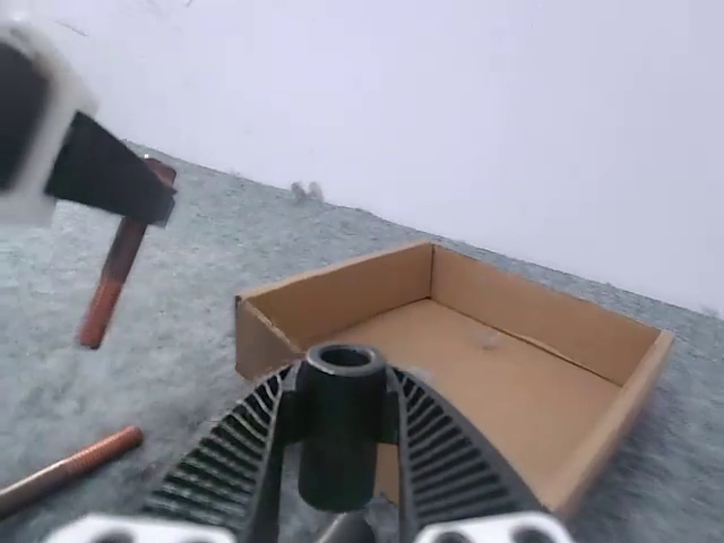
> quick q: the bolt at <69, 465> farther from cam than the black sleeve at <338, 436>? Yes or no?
yes
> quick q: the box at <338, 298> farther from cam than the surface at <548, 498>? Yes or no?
yes
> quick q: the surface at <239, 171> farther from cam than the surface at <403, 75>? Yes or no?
yes
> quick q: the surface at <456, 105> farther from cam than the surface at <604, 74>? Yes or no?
yes
